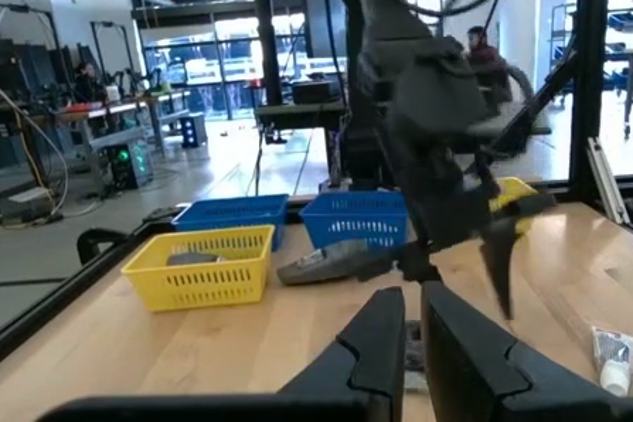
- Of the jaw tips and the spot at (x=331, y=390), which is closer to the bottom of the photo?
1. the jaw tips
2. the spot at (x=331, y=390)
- 2
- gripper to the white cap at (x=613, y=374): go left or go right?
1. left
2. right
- 2
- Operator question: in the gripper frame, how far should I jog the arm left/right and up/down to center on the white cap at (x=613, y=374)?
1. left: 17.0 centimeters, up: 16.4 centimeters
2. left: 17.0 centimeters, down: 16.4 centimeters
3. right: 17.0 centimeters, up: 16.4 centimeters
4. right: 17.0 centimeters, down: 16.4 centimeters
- 4
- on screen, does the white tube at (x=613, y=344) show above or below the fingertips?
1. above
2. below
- 2
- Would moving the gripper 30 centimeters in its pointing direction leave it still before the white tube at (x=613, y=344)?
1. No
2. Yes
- 1
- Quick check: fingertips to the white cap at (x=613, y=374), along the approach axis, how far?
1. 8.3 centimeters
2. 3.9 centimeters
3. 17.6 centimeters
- 3
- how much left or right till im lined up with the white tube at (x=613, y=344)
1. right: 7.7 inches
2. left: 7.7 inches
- 1
